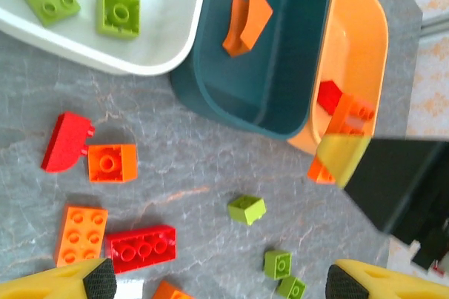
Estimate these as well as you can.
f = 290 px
Suppose the red lego near (71, 130) and a cup placed at the exact middle of the image trade positions. Which way does the red lego near (71, 130) travel, right or left? Format: JSON
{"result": "right"}
To get the large orange lego near (83, 227) more centred, should the arm rotate the camera a bit left? Format: JSON
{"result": "yes"}
Which of the image's two halves, right or left, should you print if you want the red lego near (71, 130) out of the print? Format: JSON
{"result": "right"}
